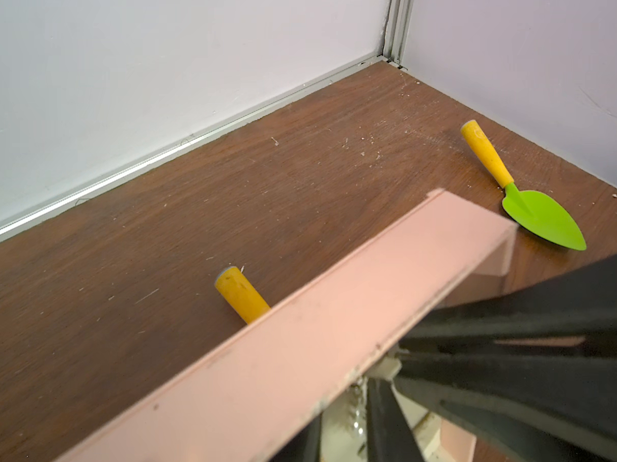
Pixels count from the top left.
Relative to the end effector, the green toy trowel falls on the right.
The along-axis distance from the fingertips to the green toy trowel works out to thirty centimetres.
